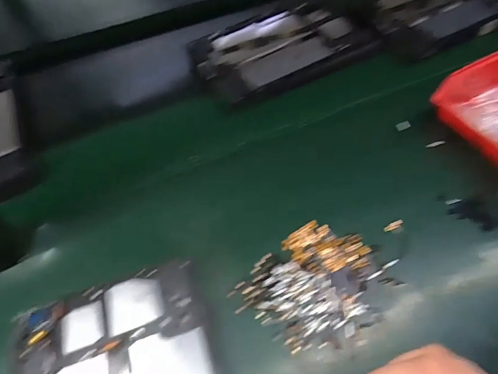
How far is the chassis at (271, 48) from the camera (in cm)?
50.3
